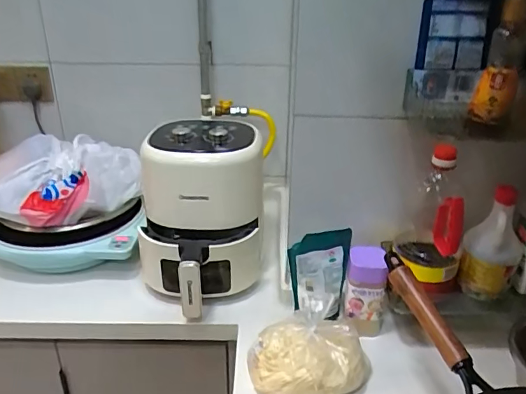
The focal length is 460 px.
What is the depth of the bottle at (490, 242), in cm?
71.2
